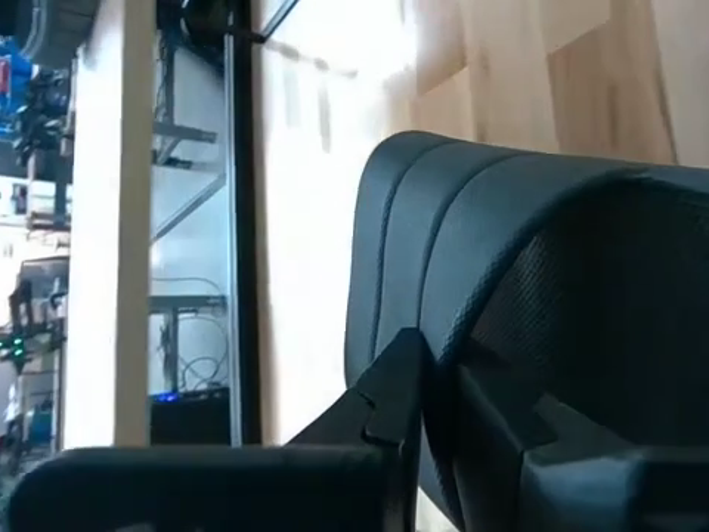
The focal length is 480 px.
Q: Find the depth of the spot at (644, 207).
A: around 10 cm
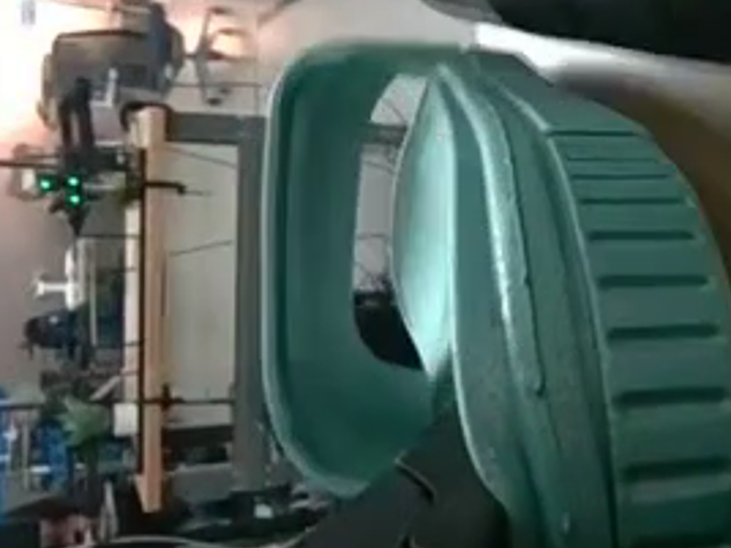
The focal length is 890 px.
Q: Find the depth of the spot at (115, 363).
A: around 320 cm
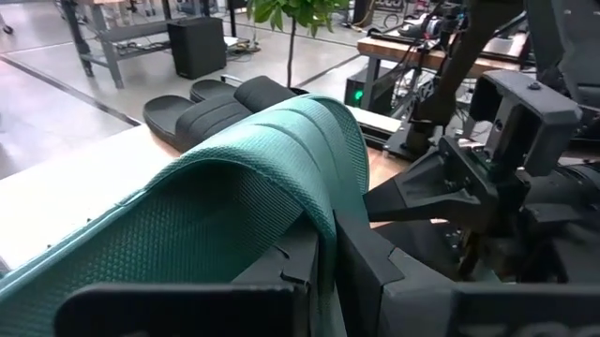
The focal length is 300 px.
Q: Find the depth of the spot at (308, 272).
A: around 6 cm
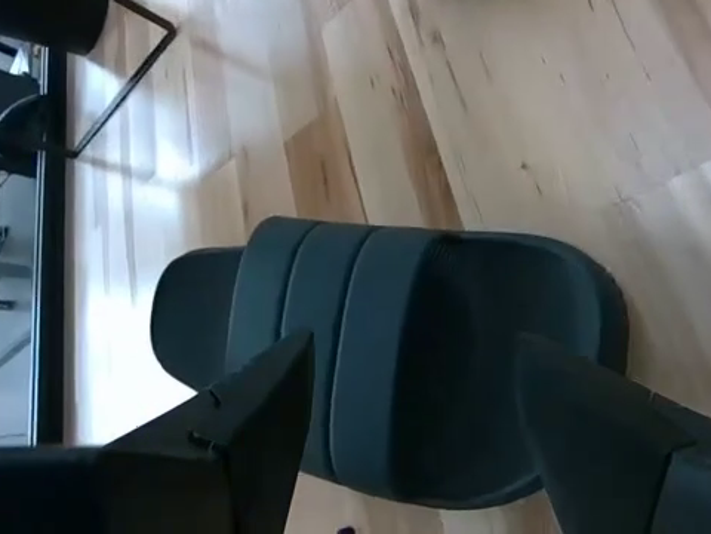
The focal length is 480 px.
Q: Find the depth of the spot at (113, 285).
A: around 41 cm
